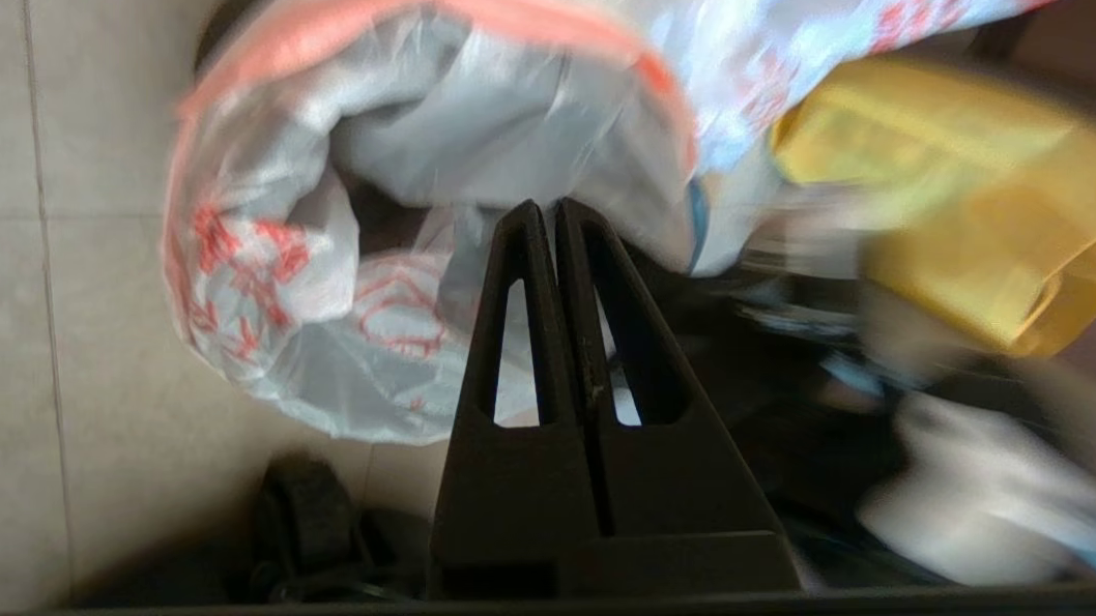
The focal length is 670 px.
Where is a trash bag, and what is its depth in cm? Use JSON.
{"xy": [450, 81], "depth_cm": 28.3}
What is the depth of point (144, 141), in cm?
49.9
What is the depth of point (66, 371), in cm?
55.9
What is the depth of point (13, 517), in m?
0.599
